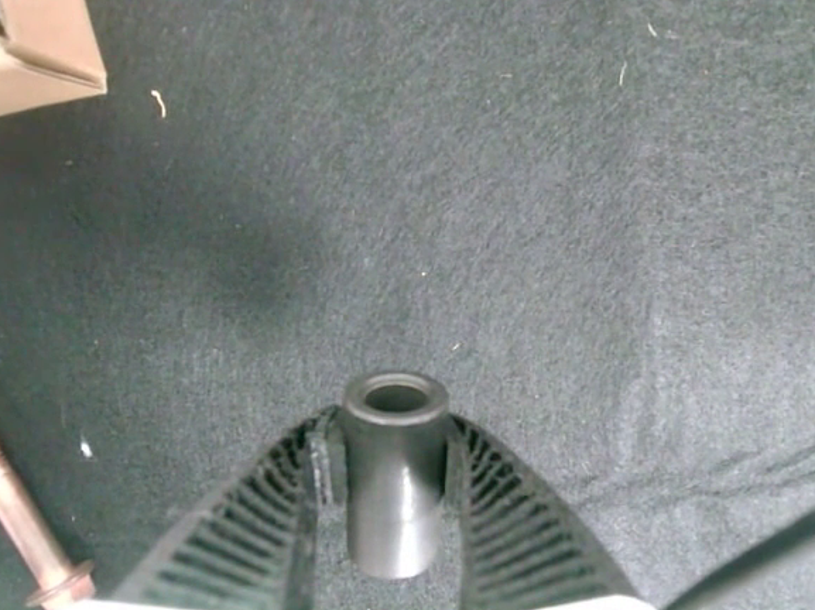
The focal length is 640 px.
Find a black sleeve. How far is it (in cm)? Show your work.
Position in the image: (393, 493)
Opposite edges: (392, 373), (408, 577)
Size in the image = sqrt((408 - 392)^2 + (577 - 373)^2) = 205 px
Physical size: about 4.1 cm
Depth = focal length * physical size / size in the image = 640 * 4.1 / 205 = 12.8 cm
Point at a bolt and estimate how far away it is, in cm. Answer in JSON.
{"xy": [9, 507], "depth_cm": 20.0}
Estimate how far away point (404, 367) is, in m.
0.195
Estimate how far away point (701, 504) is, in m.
0.194
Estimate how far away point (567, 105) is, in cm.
17.8
